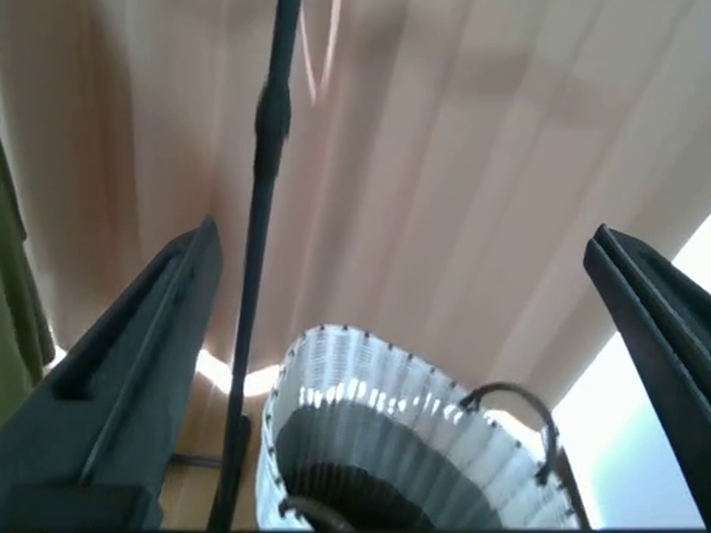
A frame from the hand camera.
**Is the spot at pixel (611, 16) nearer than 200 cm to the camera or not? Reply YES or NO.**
YES

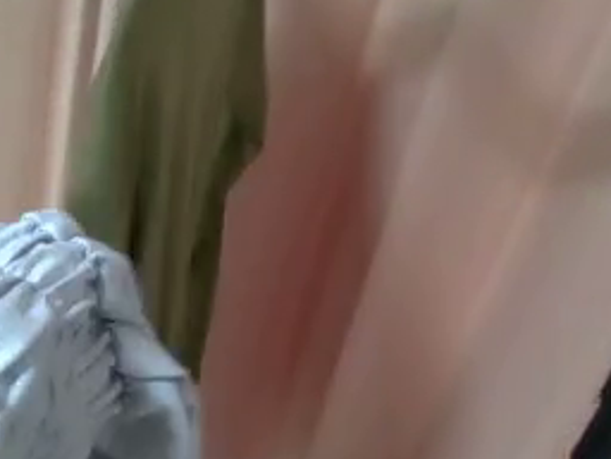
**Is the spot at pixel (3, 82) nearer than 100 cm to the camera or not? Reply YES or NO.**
YES

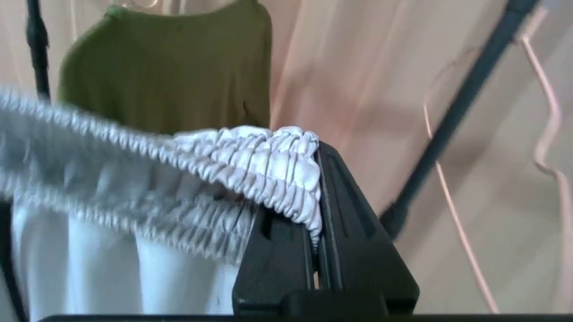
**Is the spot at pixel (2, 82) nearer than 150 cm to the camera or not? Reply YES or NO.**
YES

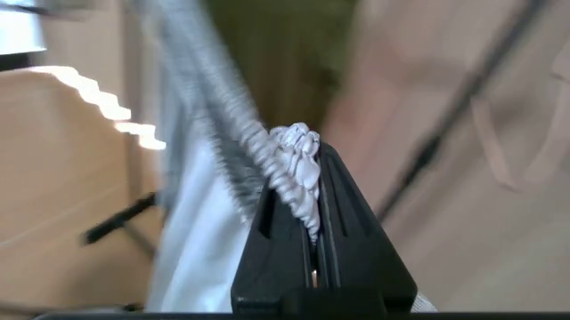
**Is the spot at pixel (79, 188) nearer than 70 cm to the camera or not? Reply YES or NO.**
NO

